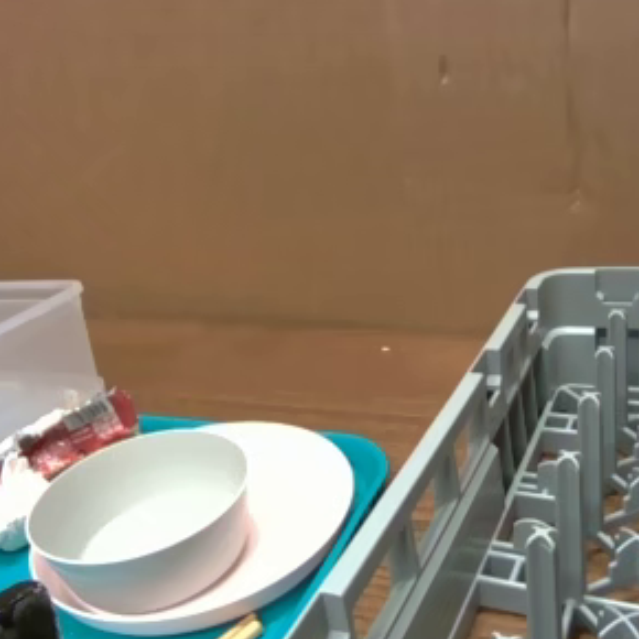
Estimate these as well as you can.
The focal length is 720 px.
Please report the distance between the lens and the bowl at pixel (135, 521). (in millimetres) Answer in JSON.
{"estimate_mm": 432}
How far is the bowl at pixel (135, 521) located from the pale pink round plate at pixel (298, 466) (millimetres)? Answer in JSON.
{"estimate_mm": 103}
What's the actual width across the bowl at pixel (135, 521) (millimetres)? Answer in JSON.
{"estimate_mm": 116}
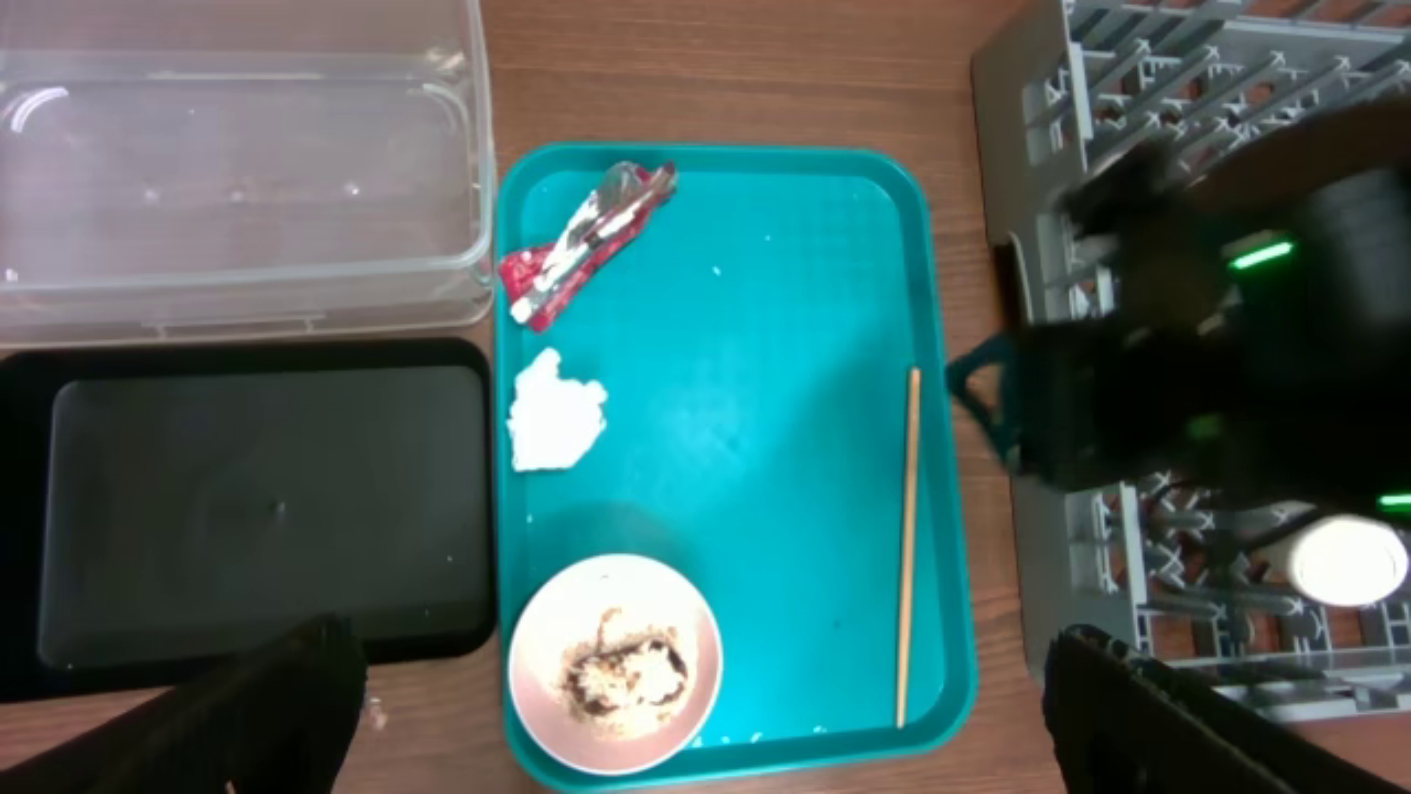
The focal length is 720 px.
Please report the distance between the lens and the pale pink round plate. (in millimetres) Answer in JSON.
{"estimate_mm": 434}
How far is the teal tray at pixel (752, 327) located from the black tray at pixel (248, 492) (millimetres)? Answer in JSON.
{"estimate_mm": 335}
What's the actual width across the pale pink round plate (millimetres)? Answer in JSON.
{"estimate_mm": 121}
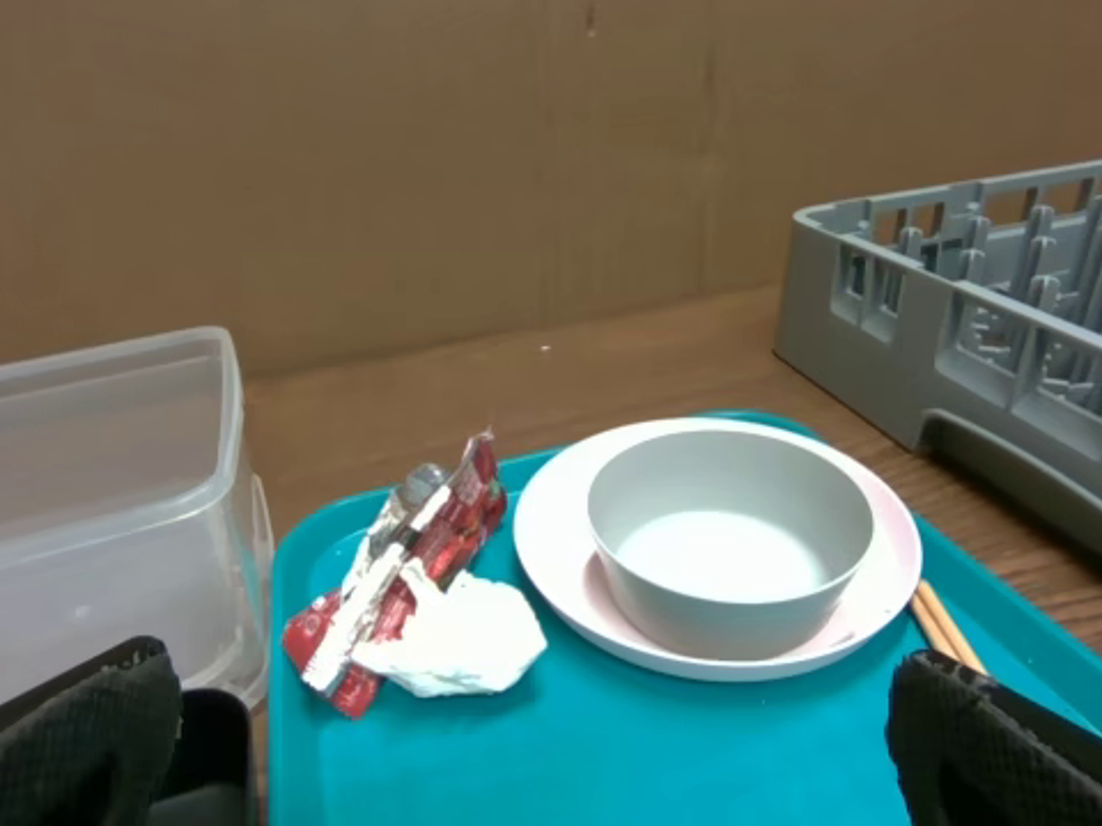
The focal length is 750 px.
Please report the distance between the lens and the teal tray. (in millimetres) Answer in JSON.
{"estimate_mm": 279}
How far is the teal tray at pixel (609, 744) located from the pale pink round plate at pixel (552, 528) (millimetres)? Answer in JSON.
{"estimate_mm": 115}
